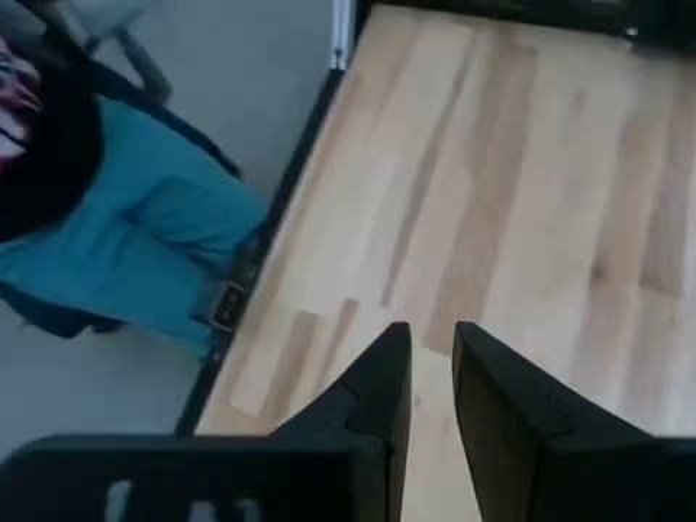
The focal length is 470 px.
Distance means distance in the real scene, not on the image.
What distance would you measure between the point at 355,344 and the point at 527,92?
34.0cm

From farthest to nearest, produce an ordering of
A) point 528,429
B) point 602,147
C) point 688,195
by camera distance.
point 602,147, point 688,195, point 528,429

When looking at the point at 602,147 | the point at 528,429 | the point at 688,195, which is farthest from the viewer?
the point at 602,147

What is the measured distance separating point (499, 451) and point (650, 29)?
1.966 feet

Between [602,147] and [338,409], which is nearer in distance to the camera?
[338,409]

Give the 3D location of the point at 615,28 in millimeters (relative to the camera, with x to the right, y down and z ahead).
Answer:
(306, -267, 511)

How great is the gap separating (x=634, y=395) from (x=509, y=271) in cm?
15.4

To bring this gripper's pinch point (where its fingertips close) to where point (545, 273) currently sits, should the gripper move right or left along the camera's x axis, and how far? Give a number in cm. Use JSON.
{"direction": "right", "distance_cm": 17.2}

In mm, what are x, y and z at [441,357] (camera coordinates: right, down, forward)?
(89, 91, 437)

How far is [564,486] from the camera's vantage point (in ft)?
0.167

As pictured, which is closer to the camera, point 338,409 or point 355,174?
point 338,409

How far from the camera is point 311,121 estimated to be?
569mm

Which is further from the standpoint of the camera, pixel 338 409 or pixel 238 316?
pixel 238 316

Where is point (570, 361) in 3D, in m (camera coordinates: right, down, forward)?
(0.203, 0.092, 0.410)

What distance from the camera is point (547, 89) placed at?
513 millimetres

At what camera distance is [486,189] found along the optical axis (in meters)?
0.487

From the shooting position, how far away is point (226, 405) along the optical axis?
1.534ft

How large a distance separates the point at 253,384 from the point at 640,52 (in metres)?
0.555

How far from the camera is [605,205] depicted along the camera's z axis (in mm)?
452

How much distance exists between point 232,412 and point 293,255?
166mm

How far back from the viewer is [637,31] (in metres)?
0.501

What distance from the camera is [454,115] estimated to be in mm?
527

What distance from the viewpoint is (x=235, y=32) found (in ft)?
2.488

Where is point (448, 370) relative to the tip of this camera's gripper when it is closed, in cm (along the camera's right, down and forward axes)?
(7.4, 8.3, 32.4)

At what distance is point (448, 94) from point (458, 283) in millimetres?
229

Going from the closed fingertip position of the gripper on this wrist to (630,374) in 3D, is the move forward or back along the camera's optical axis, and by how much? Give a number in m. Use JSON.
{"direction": "forward", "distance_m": 0.288}

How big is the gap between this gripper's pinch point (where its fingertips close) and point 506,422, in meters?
0.039
